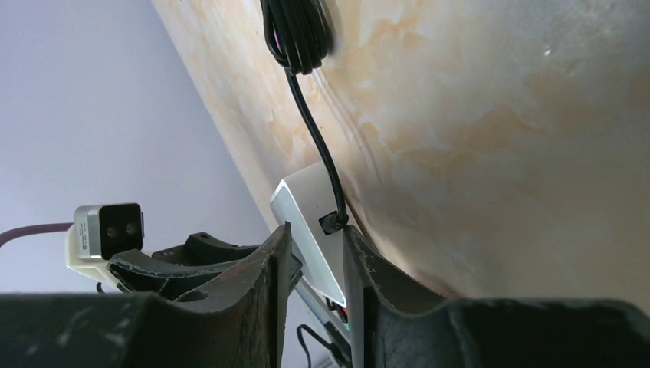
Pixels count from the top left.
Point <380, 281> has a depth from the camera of 0.085 m.
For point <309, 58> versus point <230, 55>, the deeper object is point <230, 55>.
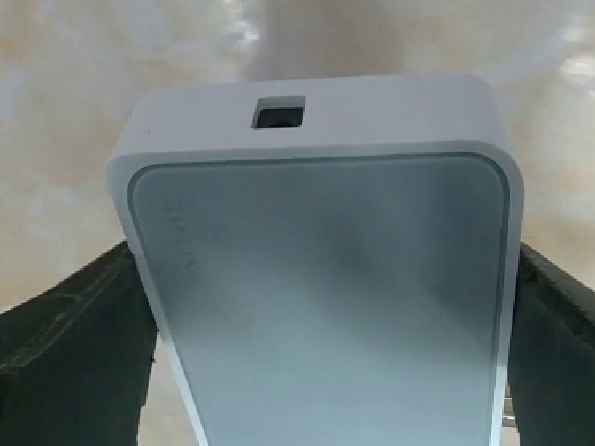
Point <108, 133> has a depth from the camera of 0.197 m.
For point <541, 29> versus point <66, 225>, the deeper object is point <66, 225>.
